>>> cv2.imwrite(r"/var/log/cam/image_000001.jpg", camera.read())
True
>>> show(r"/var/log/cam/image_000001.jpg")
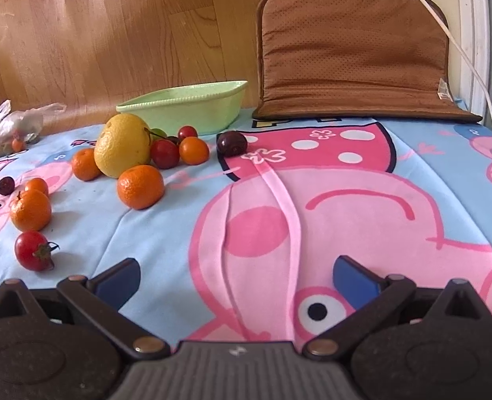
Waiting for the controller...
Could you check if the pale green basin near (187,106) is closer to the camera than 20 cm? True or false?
False.
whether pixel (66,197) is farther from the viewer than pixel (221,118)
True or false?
False.
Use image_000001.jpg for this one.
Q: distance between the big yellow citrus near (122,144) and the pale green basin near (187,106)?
11.9 cm.
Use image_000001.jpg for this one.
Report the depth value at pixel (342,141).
30.4 cm.
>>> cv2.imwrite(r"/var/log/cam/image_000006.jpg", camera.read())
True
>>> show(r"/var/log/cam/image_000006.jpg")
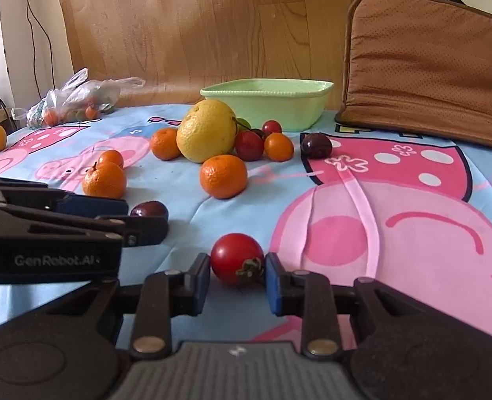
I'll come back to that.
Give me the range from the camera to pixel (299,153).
30.4 cm.
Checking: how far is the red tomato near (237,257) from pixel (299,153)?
19.3 cm.
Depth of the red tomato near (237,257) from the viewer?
13.7 cm.
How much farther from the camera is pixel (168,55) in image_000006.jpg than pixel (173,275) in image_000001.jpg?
42.9 cm.
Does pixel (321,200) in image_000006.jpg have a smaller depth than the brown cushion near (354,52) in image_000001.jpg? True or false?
True.
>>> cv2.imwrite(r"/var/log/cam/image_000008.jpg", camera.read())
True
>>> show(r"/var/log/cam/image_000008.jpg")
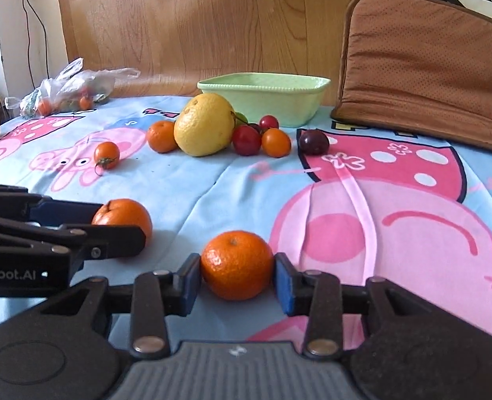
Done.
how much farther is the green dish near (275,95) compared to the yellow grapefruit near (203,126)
7.7 cm.
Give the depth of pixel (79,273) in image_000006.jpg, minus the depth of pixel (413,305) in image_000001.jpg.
2.4 cm.
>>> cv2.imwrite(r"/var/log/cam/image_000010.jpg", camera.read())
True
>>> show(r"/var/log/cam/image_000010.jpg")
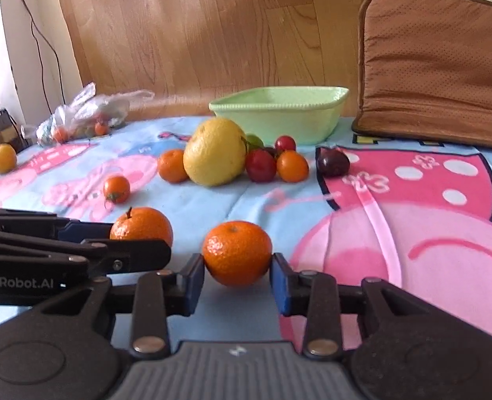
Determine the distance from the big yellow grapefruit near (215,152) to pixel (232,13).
37.6 cm.
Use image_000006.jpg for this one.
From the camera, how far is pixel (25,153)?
41.2 cm.
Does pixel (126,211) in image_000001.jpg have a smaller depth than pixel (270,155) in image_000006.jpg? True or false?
True.
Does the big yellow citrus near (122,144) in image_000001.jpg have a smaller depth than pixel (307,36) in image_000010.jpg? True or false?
True.
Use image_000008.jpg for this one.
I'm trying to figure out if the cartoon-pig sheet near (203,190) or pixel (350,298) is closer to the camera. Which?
Pixel (350,298).
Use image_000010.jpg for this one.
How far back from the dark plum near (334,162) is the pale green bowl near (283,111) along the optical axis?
6.6 cm.
